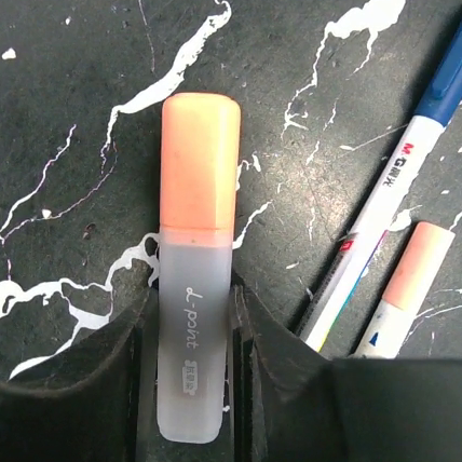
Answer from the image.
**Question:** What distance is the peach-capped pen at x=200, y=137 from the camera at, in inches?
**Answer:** 4.9

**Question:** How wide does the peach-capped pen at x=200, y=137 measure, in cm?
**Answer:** 2.2

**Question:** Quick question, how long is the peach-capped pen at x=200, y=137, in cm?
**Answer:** 11.5

